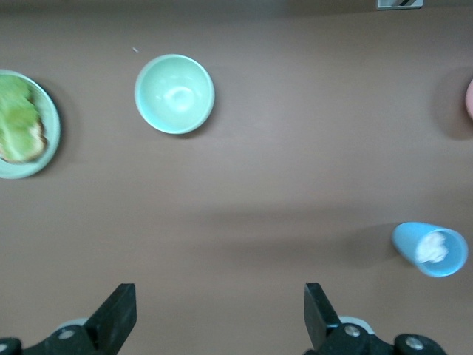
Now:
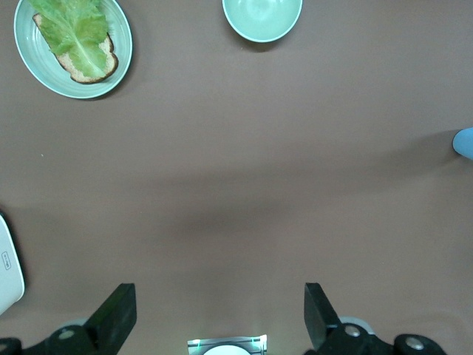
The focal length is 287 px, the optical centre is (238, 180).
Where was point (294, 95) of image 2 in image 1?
[217, 181]
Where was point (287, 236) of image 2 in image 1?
[212, 327]
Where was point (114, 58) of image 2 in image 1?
[44, 142]
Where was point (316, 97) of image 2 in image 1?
[240, 184]
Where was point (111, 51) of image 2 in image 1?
[42, 135]
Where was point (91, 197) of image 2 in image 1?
[12, 271]
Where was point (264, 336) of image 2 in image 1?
out of view
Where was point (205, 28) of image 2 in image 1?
[130, 117]
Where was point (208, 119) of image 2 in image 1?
[131, 201]
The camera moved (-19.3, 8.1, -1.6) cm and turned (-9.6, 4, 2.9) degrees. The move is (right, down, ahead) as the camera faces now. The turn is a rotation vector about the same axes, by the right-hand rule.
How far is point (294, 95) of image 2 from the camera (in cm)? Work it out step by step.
Same point in image 1: (217, 181)
Lens distortion: small
With the camera's turn undone = (217, 181) rotated by (9.6, -4, -2.9) degrees = (195, 134)
Disparity in x = 195 − 294 = -99 px
Pixels from centre = 195 − 238 = -43 px
Depth = (focal length × move right − pixels from centre × move ahead) / disparity = (287 × (-19.3) − (-43) × (-1.6)) / (-99) = (-5539.1 − 68.8) / (-99) = -5607.9 / (-99) = 56.6 cm
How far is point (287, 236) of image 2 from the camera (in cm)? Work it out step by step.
Same point in image 1: (212, 327)
Lens distortion: small
With the camera's turn undone = (212, 327) rotated by (9.6, -4, -2.9) degrees = (200, 273)
Disparity in x = 200 − 287 = -87 px
Pixels from centre = 200 − 238 = -38 px
Depth = (focal length × move right − pixels from centre × move ahead) / disparity = (287 × (-19.3) − (-38) × (-1.6)) / (-87) = (-5539.1 − 60.8) / (-87) = -5599.9 / (-87) = 64.4 cm
